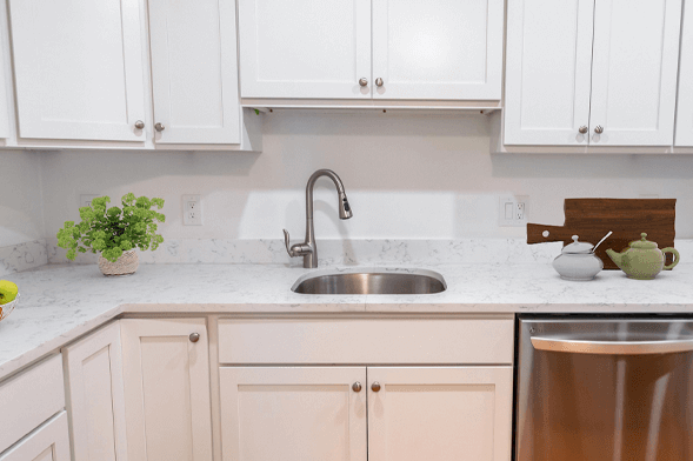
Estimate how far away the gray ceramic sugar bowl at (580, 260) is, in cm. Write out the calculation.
Edges: (591, 244), (563, 279)
True size ~ 15.8 cm
Size in pixels = sqrt((591 - 563)**2 + (279 - 244)**2) = 45 px
Focal length ~ 510 px
Distance = focal length * true size / size in pixels = 510 * 15.8 / 45 = 179.1 cm
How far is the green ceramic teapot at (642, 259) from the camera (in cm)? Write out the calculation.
Edges: (605, 250), (678, 257)
True size ~ 26.4 cm
Size in pixels = sqrt((678 - 605)**2 + (257 - 250)**2) = 73 px
Distance = focal length * true size / size in pixels = 510 * 26.4 / 73 = 184.4 cm
